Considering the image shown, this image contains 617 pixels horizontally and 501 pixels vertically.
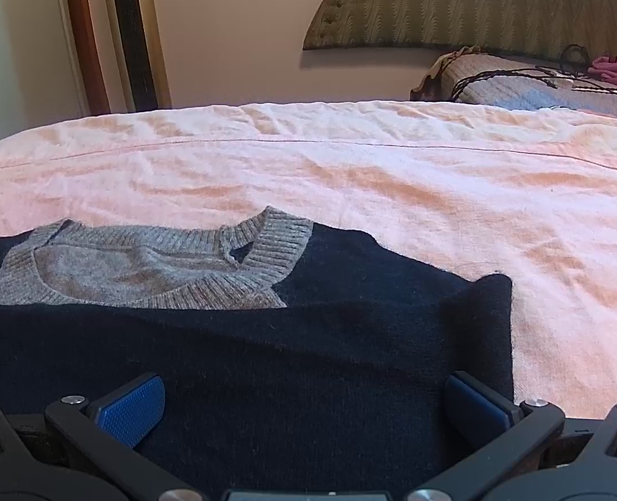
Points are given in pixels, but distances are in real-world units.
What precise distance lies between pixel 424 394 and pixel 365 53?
1.165 meters

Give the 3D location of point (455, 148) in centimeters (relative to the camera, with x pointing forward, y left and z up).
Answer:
(33.3, -12.3, 8.7)

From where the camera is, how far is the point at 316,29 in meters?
1.084

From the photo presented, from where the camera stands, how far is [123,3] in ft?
2.984

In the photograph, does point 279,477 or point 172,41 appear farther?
point 172,41

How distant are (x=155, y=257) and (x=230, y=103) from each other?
3.757ft

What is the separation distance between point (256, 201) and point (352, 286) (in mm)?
108

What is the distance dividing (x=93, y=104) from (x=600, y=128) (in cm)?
147.0

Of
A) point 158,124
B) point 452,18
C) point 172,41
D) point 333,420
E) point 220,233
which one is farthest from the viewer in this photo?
point 172,41

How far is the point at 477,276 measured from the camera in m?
0.190

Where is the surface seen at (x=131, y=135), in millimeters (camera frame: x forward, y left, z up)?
(450, 204, 135)

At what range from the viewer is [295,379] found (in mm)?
141

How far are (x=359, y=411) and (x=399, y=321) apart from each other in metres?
0.043

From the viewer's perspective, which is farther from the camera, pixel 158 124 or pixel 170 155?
pixel 158 124

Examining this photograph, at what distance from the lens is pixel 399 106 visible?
45.3 centimetres

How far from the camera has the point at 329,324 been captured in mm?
160

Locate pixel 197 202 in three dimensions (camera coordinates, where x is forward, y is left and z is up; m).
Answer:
(0.283, 0.076, 0.033)

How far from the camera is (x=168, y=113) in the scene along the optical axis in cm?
51.0

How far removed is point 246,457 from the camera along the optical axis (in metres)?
0.112

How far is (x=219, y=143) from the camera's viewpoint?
0.373 m

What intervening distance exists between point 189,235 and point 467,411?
7.37 inches

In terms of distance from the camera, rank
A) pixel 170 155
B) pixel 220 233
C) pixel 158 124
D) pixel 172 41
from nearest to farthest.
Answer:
pixel 220 233
pixel 170 155
pixel 158 124
pixel 172 41

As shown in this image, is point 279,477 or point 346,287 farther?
point 346,287
